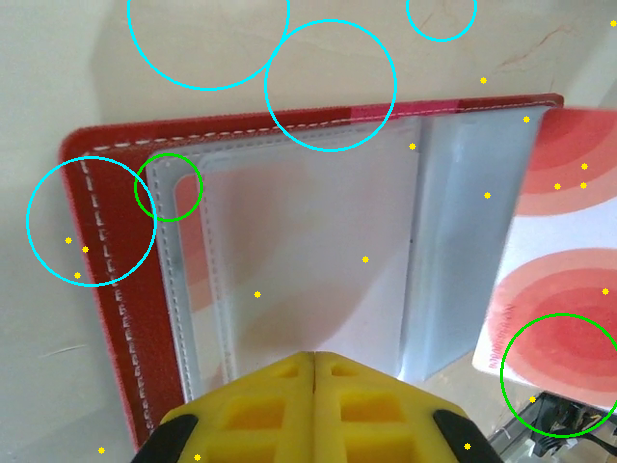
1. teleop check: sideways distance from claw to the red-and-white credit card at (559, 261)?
Right 2.8 inches.
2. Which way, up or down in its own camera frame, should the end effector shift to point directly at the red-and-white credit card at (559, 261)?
Up.
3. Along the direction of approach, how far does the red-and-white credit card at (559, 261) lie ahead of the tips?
1.0 inches.
